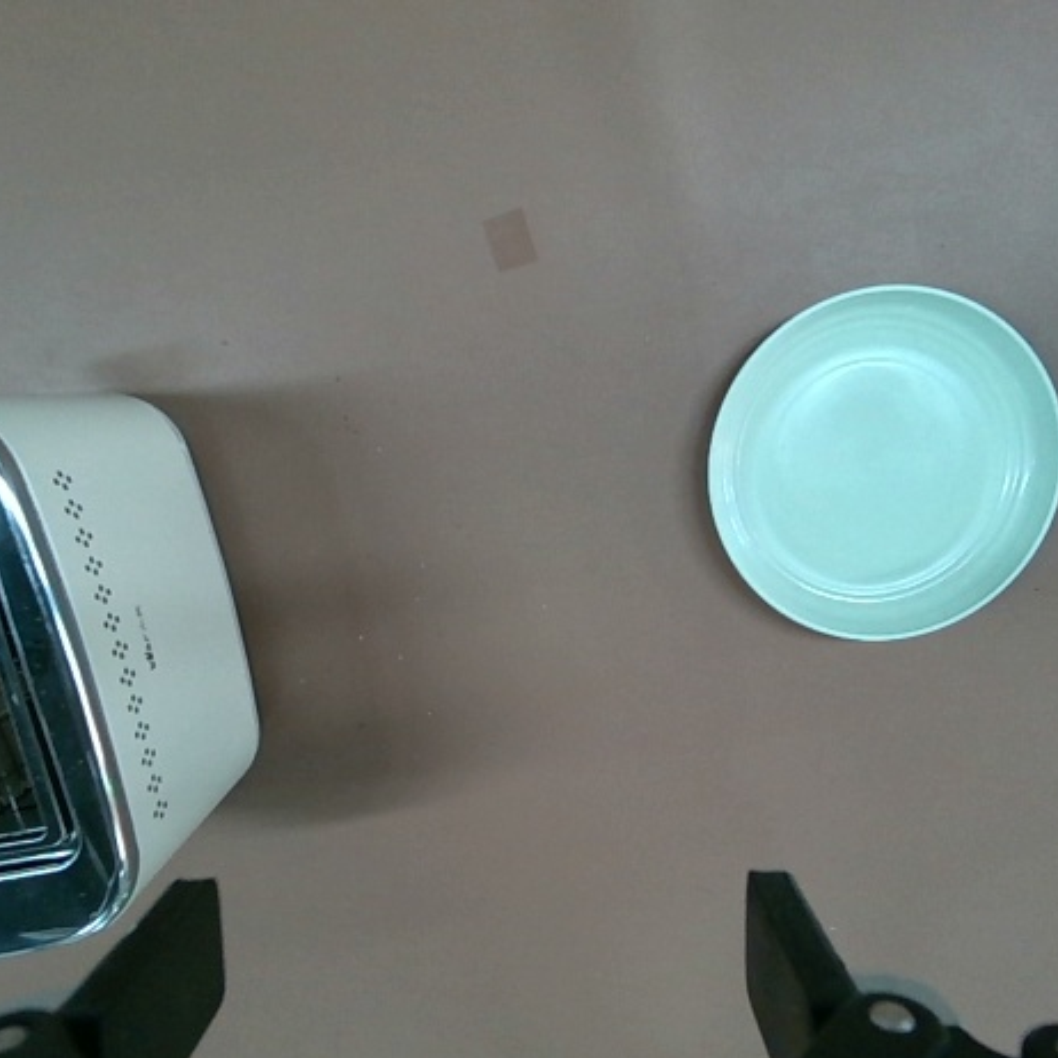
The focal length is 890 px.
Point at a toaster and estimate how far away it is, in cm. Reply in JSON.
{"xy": [24, 690], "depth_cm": 36.8}
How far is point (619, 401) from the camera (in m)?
0.52
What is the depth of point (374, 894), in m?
0.58
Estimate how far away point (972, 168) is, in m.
0.49
